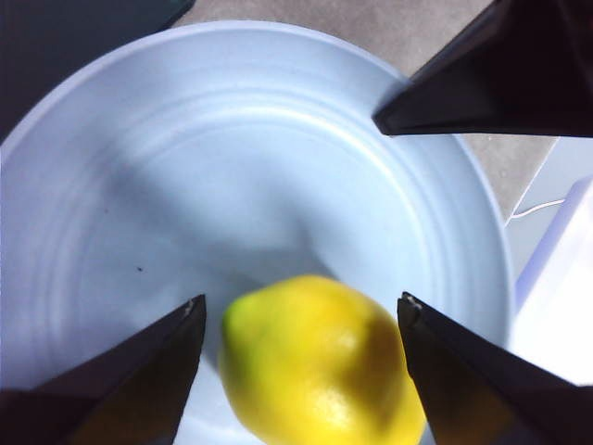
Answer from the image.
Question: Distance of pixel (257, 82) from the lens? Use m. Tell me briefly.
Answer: Looking through the camera, pixel (257, 82) is about 0.183m away.

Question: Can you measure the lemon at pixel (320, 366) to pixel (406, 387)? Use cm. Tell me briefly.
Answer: A straight line from the lemon at pixel (320, 366) to pixel (406, 387) would be 2.8cm long.

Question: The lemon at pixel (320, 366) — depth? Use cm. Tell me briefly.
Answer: In this image, the depth of the lemon at pixel (320, 366) is roughly 12.3cm.

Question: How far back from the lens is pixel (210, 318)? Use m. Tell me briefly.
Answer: In this image, the depth of pixel (210, 318) is roughly 0.193m.

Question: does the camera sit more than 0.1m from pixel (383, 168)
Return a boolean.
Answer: true

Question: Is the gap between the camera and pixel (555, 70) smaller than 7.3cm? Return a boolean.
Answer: false

